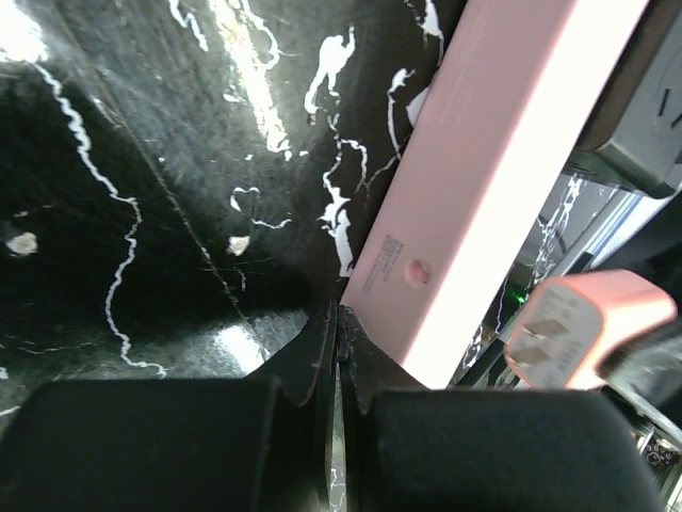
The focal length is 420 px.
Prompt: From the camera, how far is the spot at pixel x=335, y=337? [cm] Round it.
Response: approx. 11 cm

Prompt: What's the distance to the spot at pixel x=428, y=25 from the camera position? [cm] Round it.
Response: approx. 13 cm

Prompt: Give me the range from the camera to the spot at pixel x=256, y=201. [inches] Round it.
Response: approx. 4 in

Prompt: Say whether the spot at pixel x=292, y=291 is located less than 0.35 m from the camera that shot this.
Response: yes

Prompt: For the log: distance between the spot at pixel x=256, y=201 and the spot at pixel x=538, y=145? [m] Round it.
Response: approx. 0.08 m

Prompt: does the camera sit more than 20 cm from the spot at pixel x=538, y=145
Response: no

